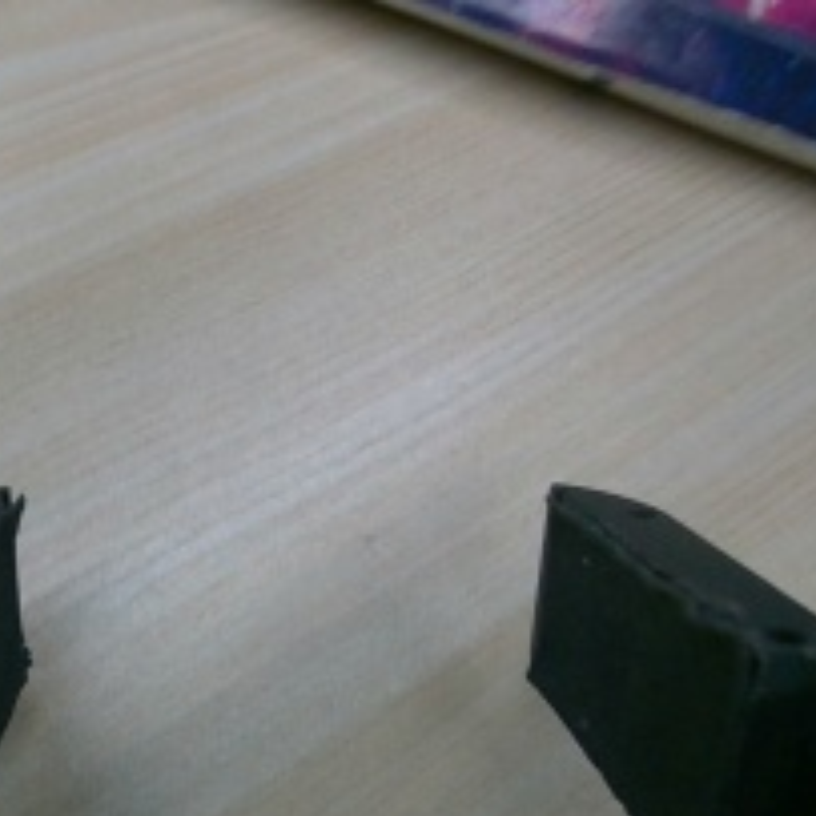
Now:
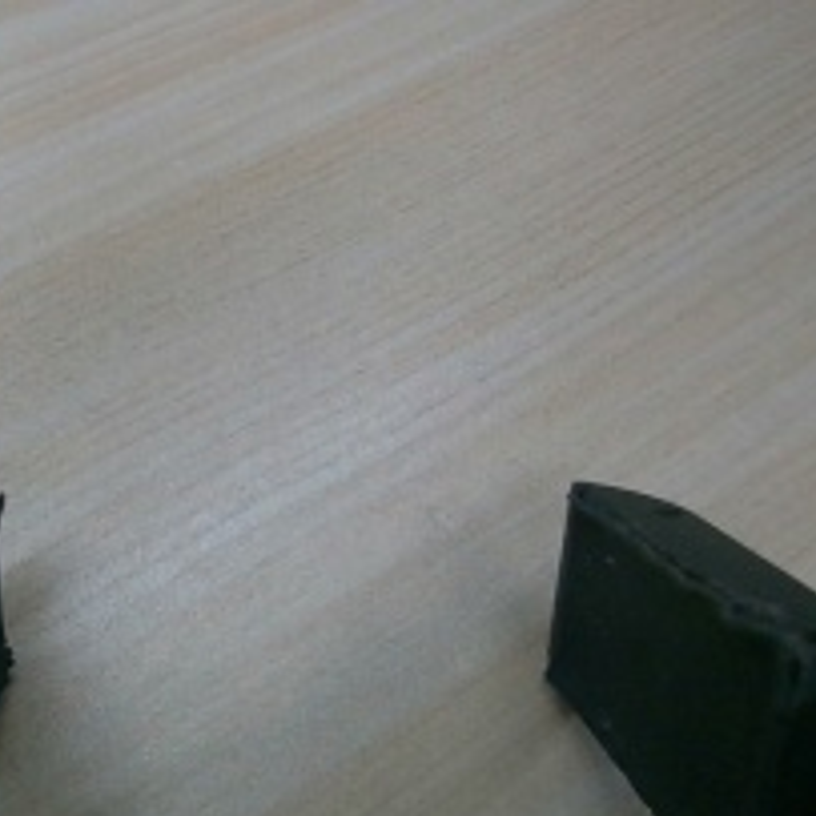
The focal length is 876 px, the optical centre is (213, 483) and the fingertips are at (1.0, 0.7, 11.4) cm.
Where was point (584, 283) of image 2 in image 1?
[512, 332]
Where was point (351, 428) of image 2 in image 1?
[297, 461]
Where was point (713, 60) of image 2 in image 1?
[631, 129]
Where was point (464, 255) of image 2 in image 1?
[403, 302]
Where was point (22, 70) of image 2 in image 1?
out of view
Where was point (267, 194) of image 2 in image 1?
[223, 240]
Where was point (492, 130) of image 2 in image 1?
[431, 187]
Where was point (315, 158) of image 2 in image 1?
[268, 208]
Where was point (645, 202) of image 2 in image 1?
[567, 259]
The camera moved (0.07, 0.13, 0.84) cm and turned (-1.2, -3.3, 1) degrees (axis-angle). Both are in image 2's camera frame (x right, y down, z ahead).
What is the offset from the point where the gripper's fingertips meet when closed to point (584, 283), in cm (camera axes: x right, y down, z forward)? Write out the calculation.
Match in image 1: (512, 332)
Lens distortion: small
Without the rotation = (512, 332) rotated by (1.2, 3.3, -1) degrees = (568, 304)
Disparity in y = 304 − 283 = 21 px
Pixels from centre = 304 − 483 = -179 px
Depth = (focal length × move down − pixels from centre × move ahead) ÷ disparity = (876 × 0.13 − (-179) × 0.84) ÷ 21 = (113.88 − (-150.36)) ÷ 21 = 264.24 ÷ 21 = 12.6 cm
Right of the camera = (x − centre x) × depth ÷ focal length = (584 − 213) × 12.6 ÷ 876 = 5.3 cm
Down from the camera = (y − centre y) × depth ÷ focal length = (283 − 483) × 12.6 ÷ 876 = -2.9 cm
Offset = (right, down, depth) − fingertips = (5.3, -2.9, 12.6) − (1.0, 0.7, 11.4) = (4.3, -3.6, 1.2) cm
Between the fingers? no
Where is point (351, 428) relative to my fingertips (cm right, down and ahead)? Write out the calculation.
Match in image 1: (297, 461)
Lens distortion: small
Without the rotation = (297, 461) rotated by (1.2, 3.3, -1) degrees = (348, 440)
Disparity in y = 440 − 428 = 12 px
Pixels from centre = 440 − 483 = -43 px
Depth = (focal length × move down − pixels from centre × move ahead) ÷ disparity = (876 × 0.13 − (-43) × 0.84) ÷ 12 = (113.88 − (-36.12)) ÷ 12 = 150 ÷ 12 = 12.5 cm
Right of the camera = (x − centre x) × depth ÷ focal length = (351 − 213) × 12.5 ÷ 876 = 2.0 cm
Down from the camera = (y − centre y) × depth ÷ focal length = (428 − 483) × 12.5 ÷ 876 = -0.8 cm
Offset = (right, down, depth) − fingertips = (2.0, -0.8, 12.5) − (1.0, 0.7, 11.4) = (1.0, -1.5, 1.1) cm
Between the fingers? no
